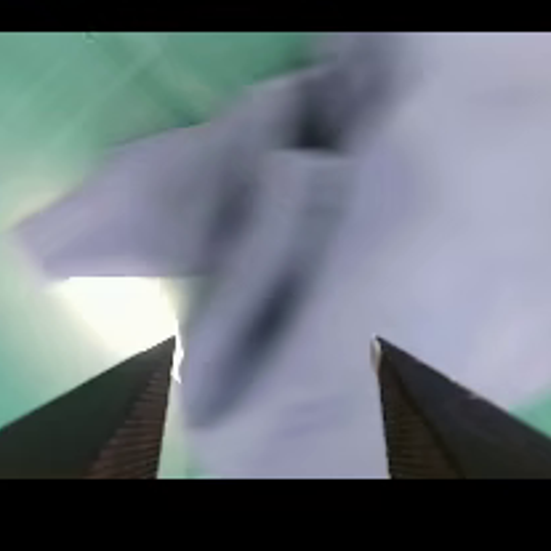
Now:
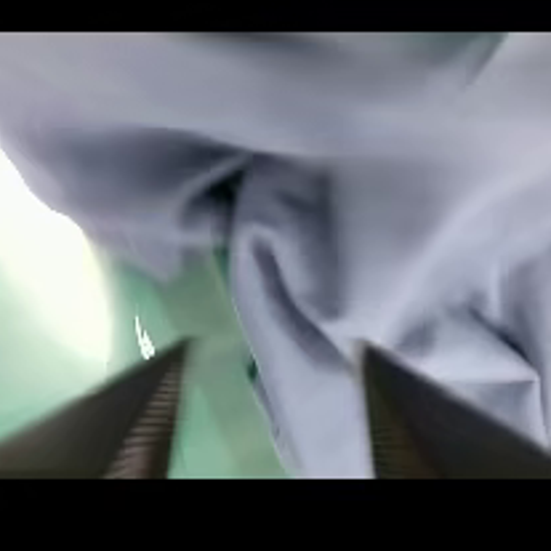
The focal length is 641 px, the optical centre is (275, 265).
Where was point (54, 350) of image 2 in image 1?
out of view
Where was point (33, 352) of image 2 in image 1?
out of view
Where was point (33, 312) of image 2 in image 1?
out of view
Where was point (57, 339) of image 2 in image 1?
out of view
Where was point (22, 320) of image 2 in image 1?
out of view
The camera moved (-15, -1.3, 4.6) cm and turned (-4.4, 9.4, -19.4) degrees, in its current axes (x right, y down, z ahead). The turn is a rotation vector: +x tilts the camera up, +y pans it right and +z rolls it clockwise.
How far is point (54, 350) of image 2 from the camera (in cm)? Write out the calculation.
Match in image 1: out of view, so can't triangulate
Depth by eye ≈ 31.1 cm
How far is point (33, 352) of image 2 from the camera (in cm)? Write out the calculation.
Match in image 1: out of view, so can't triangulate
Depth by eye ≈ 30.9 cm
